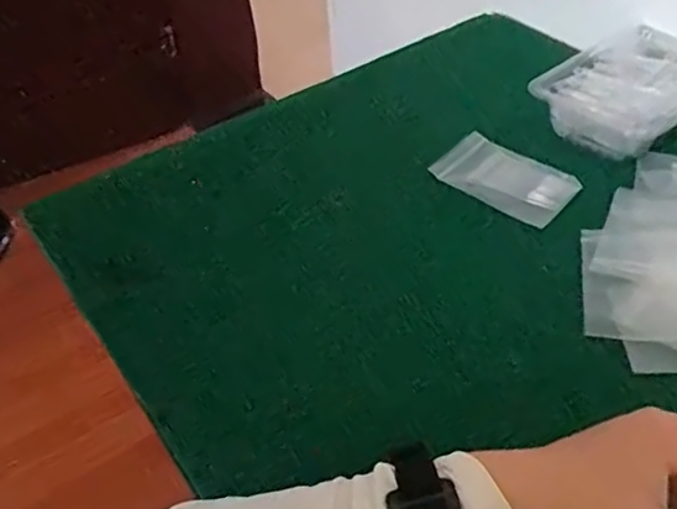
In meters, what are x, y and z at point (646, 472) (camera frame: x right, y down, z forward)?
(0.152, 0.107, 0.340)

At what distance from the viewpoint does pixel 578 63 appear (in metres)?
0.682

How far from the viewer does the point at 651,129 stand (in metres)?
0.600

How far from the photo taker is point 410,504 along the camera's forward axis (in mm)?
345

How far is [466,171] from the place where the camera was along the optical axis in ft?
2.067

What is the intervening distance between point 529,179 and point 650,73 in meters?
0.172

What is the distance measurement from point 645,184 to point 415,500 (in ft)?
1.288

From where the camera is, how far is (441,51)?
81.7 cm

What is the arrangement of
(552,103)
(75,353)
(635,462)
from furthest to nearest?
(552,103), (75,353), (635,462)

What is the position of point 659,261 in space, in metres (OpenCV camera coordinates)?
(0.245, 0.005, 0.529)

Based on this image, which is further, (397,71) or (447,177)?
(397,71)

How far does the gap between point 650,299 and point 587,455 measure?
0.637 feet

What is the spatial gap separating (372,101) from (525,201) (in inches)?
10.92

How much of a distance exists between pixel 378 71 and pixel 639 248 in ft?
1.269

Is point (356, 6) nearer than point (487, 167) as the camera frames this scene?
No

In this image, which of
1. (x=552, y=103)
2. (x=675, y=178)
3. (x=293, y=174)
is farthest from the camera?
(x=293, y=174)

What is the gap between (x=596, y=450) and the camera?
35.7 cm

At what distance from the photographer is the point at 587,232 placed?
1.873ft

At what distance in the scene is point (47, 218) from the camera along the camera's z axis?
619mm

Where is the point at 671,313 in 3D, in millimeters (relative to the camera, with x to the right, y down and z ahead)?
(239, 42, 496)

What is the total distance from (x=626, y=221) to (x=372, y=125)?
1.128 ft

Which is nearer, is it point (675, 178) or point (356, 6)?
point (675, 178)

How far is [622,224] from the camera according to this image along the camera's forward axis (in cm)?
56.8
